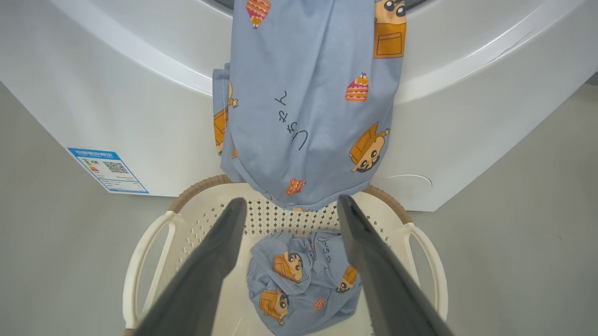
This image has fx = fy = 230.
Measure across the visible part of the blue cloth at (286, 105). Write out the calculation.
Physical size ≈ 16.2 cm
Edge pixels: (213, 105), (392, 105)
Size in pixels = 392 - 213 = 179 px
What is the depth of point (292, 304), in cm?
30.0
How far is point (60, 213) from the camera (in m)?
0.367
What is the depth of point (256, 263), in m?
0.324
